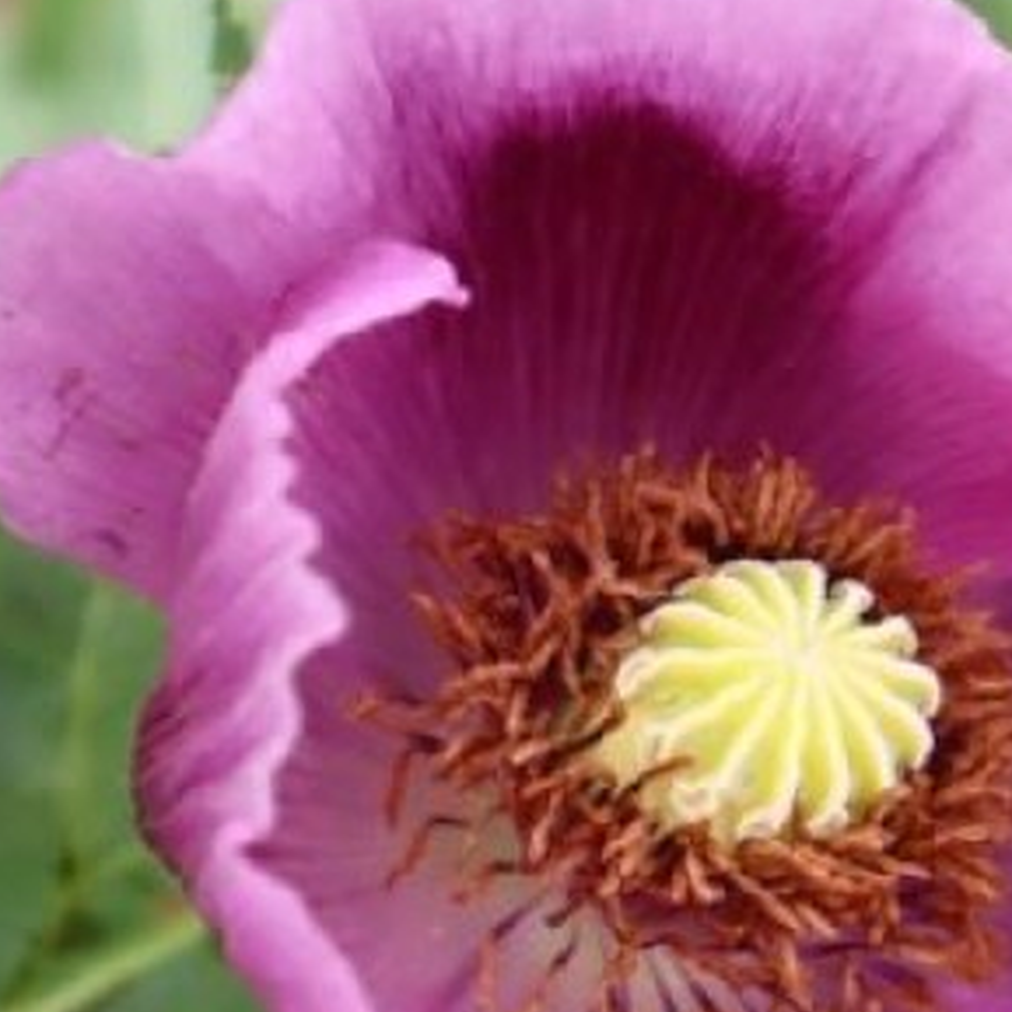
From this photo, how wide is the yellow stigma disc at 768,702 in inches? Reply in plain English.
The yellow stigma disc at 768,702 is approximately 0.6 inches in width.
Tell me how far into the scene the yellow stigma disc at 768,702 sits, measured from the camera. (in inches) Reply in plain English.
The camera sees the yellow stigma disc at 768,702 at a depth of 12.6 inches.
